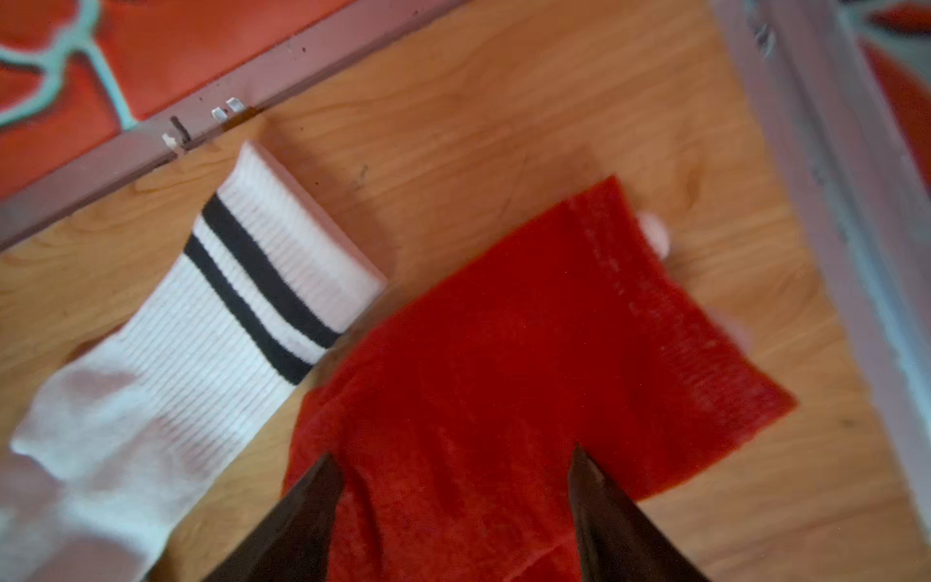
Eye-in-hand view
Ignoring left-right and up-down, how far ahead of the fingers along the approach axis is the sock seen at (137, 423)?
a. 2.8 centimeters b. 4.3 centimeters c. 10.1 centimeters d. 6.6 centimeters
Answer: a. 2.8 centimeters
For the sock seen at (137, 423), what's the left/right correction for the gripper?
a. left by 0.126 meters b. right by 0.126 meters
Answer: a. left by 0.126 meters
